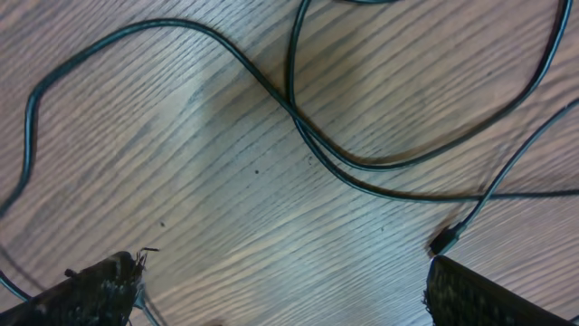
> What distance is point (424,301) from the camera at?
27.5 centimetres.
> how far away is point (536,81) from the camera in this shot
19.9 centimetres.
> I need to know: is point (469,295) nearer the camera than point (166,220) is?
Yes.
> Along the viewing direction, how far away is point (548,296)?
27.8 centimetres.
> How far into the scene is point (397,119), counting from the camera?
20.7 centimetres.
